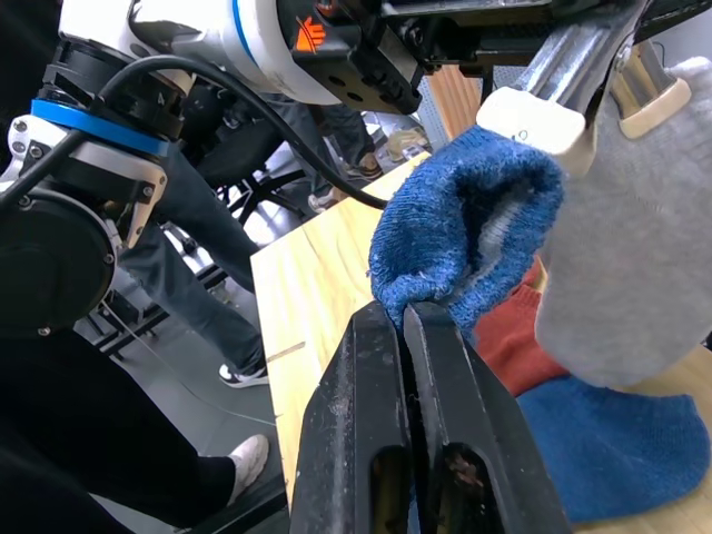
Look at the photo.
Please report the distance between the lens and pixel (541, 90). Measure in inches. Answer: about 4 inches
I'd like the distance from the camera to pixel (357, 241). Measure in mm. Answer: about 498 millimeters
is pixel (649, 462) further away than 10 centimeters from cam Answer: yes
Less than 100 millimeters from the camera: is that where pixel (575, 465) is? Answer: no
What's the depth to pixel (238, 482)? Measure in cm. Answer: about 100 centimeters
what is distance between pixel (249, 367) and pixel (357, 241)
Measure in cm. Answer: about 88 centimeters
